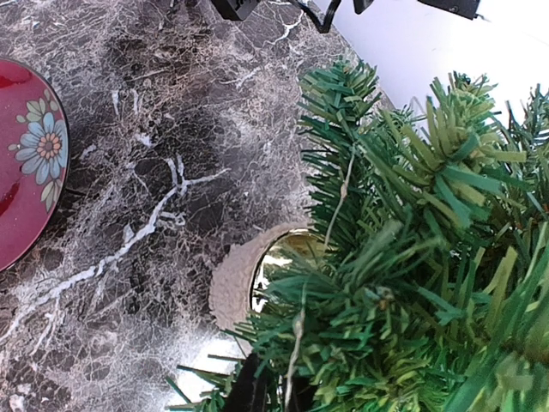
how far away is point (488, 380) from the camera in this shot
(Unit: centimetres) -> 5.2
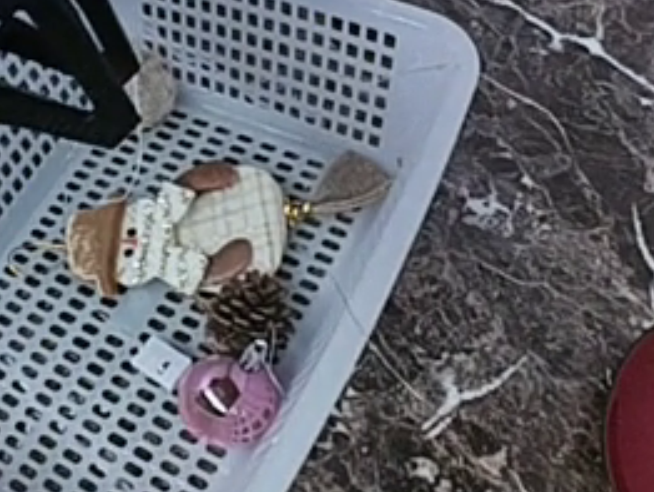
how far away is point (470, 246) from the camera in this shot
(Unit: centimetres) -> 49.0
